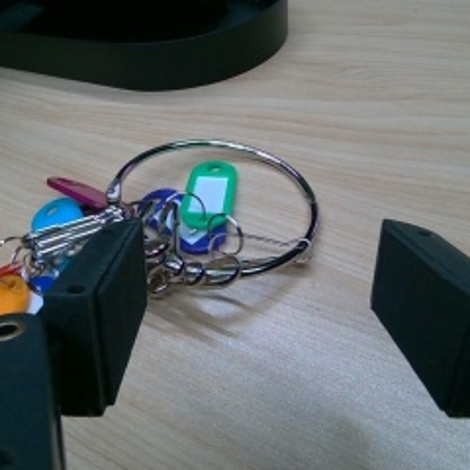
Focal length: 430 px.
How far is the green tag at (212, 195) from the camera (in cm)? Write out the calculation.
Real size ≈ 2.2 cm
Endpoints: (186, 190), (234, 200)
Size in the image = √((234 − 186)² + (200 − 190)²) = 49 px
Distance = focal length × real size / size in the image = 430 × 2.2 / 49 = 19.3 cm
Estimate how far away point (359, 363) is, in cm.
13.2
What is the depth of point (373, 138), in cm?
20.8
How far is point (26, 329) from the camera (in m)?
0.066
